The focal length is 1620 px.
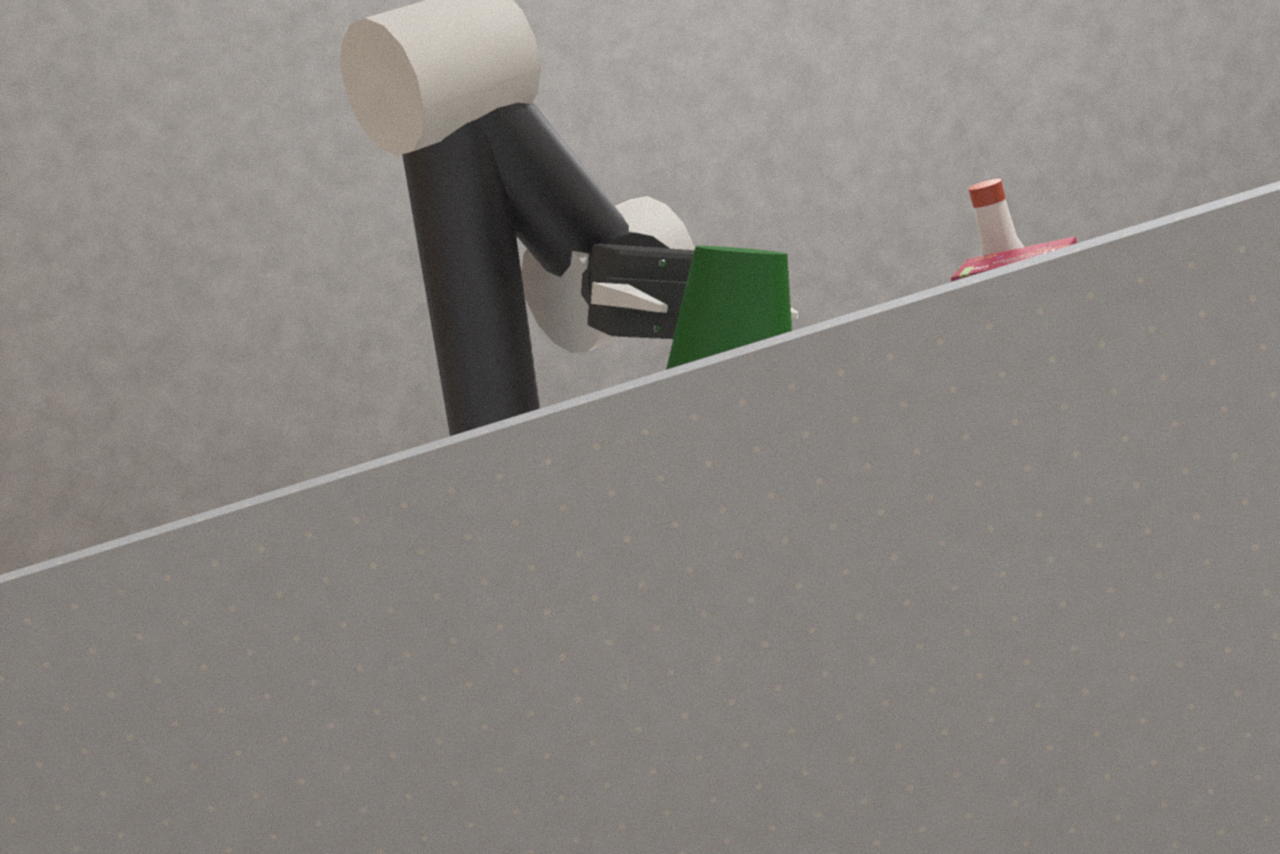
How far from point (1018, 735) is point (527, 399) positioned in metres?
0.46

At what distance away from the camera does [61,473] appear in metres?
4.25

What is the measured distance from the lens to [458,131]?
3.665ft

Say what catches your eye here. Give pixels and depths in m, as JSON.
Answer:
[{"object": "cup", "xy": [731, 302], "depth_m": 0.961}]

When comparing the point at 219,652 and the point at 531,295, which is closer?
the point at 219,652

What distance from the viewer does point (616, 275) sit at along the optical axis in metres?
1.08

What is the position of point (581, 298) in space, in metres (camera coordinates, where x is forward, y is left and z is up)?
(1.220, 0.044, 0.097)

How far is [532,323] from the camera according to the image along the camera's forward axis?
4.35 m

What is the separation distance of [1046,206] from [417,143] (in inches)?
143.95

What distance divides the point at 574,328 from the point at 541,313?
3.9 centimetres

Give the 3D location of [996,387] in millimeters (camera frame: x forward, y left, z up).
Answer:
(898, -198, 22)

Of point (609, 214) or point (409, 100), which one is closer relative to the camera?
point (409, 100)

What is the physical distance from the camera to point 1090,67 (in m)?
4.43

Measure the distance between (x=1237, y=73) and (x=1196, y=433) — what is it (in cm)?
396.1

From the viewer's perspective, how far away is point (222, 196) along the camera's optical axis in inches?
164.13

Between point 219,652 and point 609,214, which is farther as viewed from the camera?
point 609,214

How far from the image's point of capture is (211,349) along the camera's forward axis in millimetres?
4245

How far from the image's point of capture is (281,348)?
4271 millimetres
